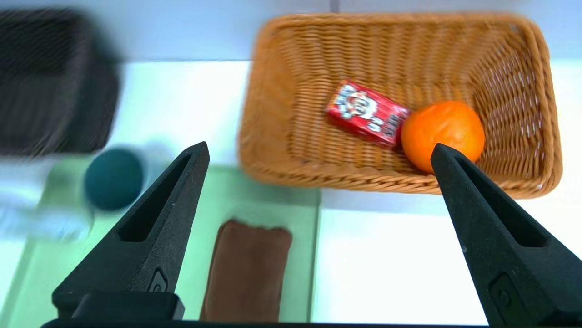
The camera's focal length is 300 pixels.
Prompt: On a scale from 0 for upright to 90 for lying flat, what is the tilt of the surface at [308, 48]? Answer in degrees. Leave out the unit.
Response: 16

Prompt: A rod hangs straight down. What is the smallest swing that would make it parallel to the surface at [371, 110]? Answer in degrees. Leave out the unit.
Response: 79

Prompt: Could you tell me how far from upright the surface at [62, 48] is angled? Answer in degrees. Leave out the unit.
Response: 7

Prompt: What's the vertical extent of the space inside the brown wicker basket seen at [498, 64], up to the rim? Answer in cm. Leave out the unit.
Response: 8.0

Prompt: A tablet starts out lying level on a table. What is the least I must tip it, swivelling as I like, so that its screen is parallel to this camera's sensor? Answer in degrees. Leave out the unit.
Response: 19

